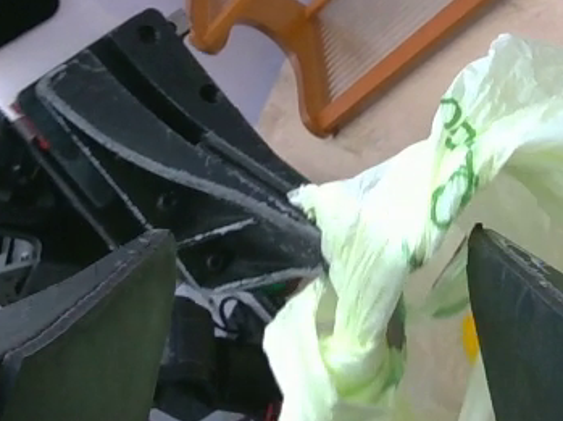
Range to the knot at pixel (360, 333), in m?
0.167m
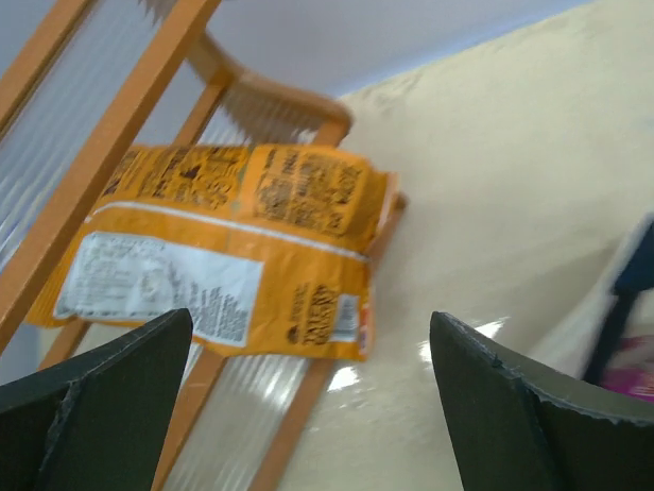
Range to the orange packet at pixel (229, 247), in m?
0.301m
